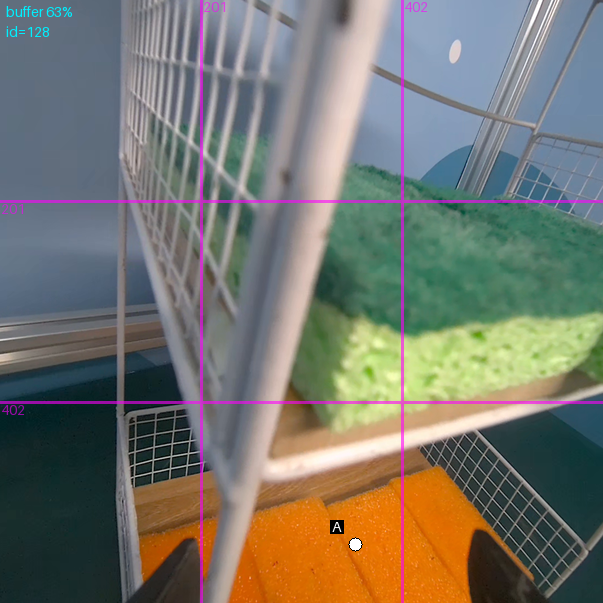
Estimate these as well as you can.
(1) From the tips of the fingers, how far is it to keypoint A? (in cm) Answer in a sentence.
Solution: The separation between the fingertips and keypoint A measures 21.6 centimeters.
